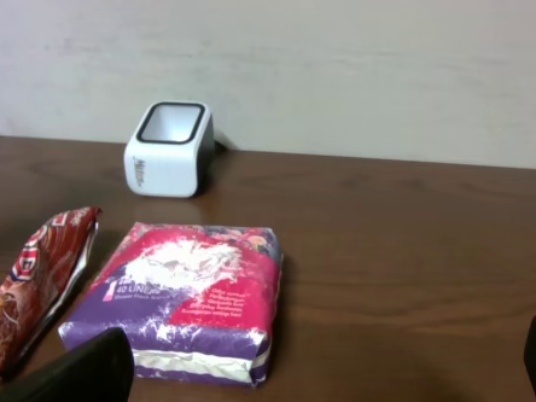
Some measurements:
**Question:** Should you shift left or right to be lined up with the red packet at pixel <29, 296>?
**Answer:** Left.

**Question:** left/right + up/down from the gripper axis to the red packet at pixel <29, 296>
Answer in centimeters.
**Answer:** Left: 21.0 cm; down: 9.8 cm.

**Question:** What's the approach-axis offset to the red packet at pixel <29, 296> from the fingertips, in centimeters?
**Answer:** Around 15.7 cm.

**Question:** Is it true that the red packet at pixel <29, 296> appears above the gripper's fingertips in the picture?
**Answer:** Yes.

